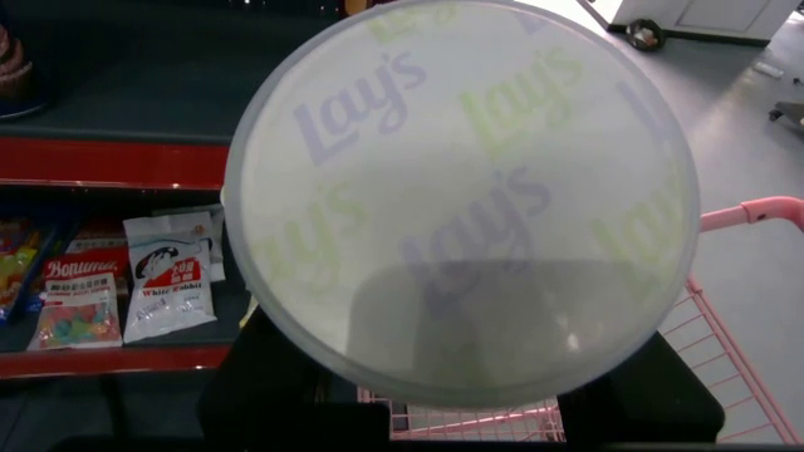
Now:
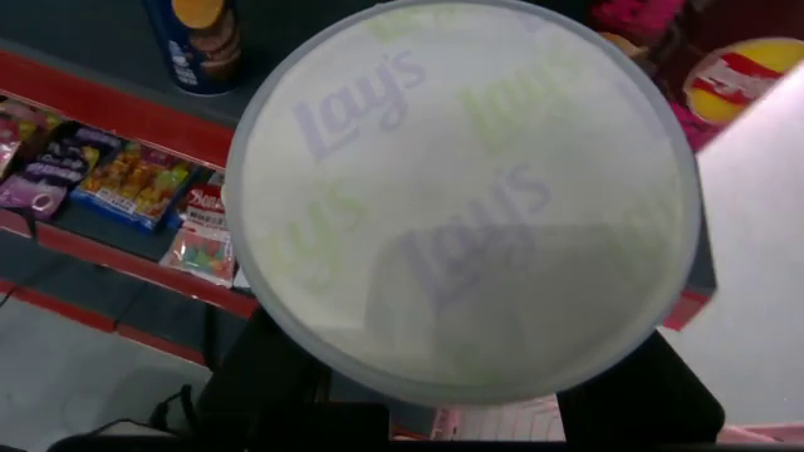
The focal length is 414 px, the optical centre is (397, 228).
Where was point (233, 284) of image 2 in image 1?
[123, 341]
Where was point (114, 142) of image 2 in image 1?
out of view
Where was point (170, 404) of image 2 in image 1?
out of view
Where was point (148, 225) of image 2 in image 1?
[2, 315]
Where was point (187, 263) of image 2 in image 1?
[61, 338]
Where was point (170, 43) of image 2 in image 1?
out of view
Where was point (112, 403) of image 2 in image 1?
out of view
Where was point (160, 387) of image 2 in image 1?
out of view
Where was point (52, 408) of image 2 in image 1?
out of view
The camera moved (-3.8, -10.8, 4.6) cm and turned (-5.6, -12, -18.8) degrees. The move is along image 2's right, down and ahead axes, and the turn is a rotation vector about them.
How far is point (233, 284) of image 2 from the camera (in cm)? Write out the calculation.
Same point in image 1: (123, 341)
Lens distortion: small
With the camera's turn undone = (123, 341) rotated by (5.6, 12, 18.8) degrees = (223, 220)
Disparity in y = 220 - 284 = -64 px
Pixels from centre = 220 - 228 = -8 px
Depth = (focal length × move down - pixels from centre × move ahead) / disparity = (414 × (-10.8) - (-8) × 4.6) / (-64) = (-4471.2 - (-36.8)) / (-64) = -4434.4 / (-64) = 69.3 cm
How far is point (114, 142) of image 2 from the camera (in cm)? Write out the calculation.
Same point in image 1: out of view, so can't triangulate
Depth by eye ≈ 78.4 cm
